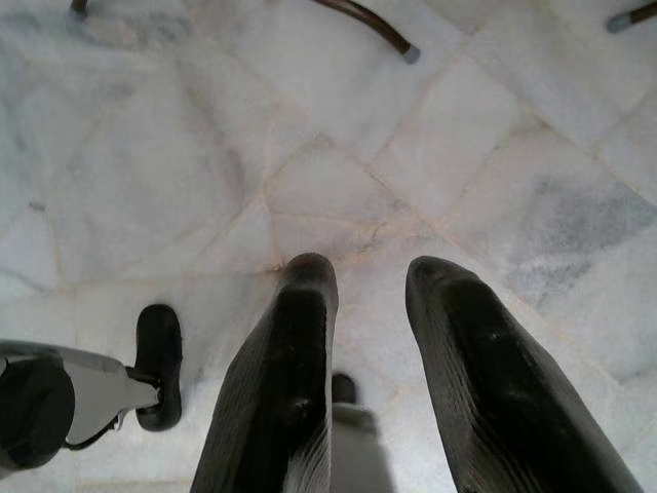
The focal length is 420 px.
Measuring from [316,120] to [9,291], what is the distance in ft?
1.990

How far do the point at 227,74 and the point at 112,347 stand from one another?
509mm

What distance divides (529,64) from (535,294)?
39.1cm

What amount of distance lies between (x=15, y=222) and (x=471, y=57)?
85.0 centimetres

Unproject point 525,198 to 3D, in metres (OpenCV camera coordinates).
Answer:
(0.321, -0.070, 0.679)

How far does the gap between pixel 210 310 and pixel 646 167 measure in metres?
0.747

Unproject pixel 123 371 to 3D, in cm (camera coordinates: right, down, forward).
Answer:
(-24.1, 15.3, 48.6)

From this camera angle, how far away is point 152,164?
0.725m

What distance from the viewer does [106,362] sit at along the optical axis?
0.446 m

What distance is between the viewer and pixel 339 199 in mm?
694

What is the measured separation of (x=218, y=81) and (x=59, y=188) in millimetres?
340

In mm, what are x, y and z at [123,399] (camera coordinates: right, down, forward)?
(-238, 182, 478)

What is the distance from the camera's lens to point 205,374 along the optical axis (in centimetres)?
66.7

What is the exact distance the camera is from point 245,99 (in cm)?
73.0

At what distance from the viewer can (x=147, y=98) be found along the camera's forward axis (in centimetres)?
74.6

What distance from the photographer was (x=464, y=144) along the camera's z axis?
0.695 meters

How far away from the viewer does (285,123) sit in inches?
28.27

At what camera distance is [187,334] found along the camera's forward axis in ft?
2.224
